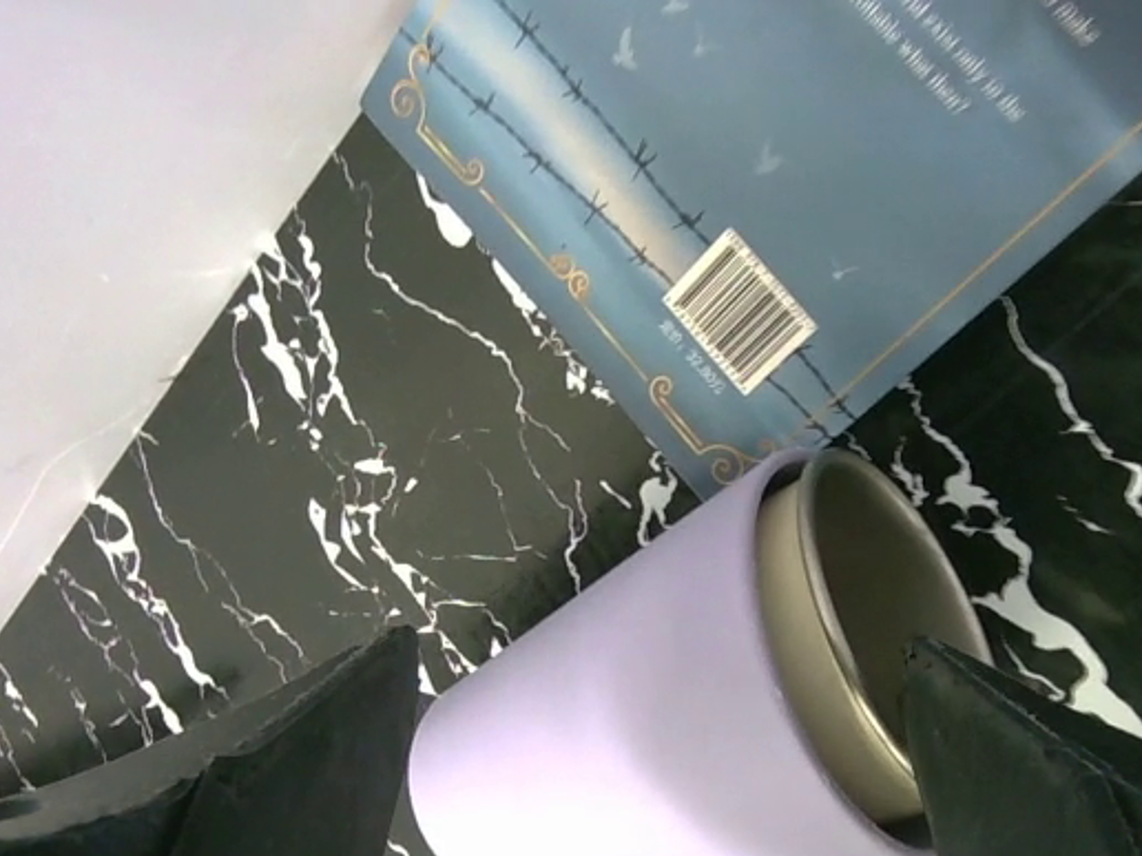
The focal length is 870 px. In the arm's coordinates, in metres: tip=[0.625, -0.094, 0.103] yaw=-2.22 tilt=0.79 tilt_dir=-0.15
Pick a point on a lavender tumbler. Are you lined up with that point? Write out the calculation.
Lavender tumbler: at (691, 724)
Spot straight below the gripper: (675, 638)
Error right in the image ~ 0.005 m
Error up in the image ~ -0.015 m
Image right, in the arm's axes = (cos(yaw), sin(yaw)) = (cos(-2.22), sin(-2.22)) = (-0.605, -0.797)
Image up, in the arm's axes = (-sin(yaw), cos(yaw)) = (0.797, -0.605)
Move = error right * image right + error up * image up = 0.005 * (-0.605, -0.797) + (-0.015) * (0.797, -0.605) = (-0.015, 0.005) m
Goal = tip + move = (0.625, -0.094) + (-0.015, 0.005) = (0.610, -0.089) m
Length of the move = sqrt((-0.015)**2 + 0.005**2) = 0.016 m
Lined up (within 0.02 m)? 0.016 < 0.02, so yes
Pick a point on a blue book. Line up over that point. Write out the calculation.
Blue book: at (755, 200)
Spot straight below the gripper: (675, 638)
Error right in the image ~ -0.004 m
Error up in the image ~ 0.083 m
Image right, in the arm's axes = (cos(yaw), sin(yaw)) = (cos(-2.22), sin(-2.22)) = (-0.605, -0.797)
Image up, in the arm's axes = (-sin(yaw), cos(yaw)) = (0.797, -0.605)
Move = error right * image right + error up * image up = -0.004 * (-0.605, -0.797) + 0.083 * (0.797, -0.605) = (0.069, -0.047) m
Goal = tip + move = (0.625, -0.094) + (0.069, -0.047) = (0.694, -0.141) m
Length of the move = sqrt(0.069**2 + (-0.047)**2) = 0.083 m
Lined up before moving (within 0.02 m)? 0.083 >= 0.02, so no
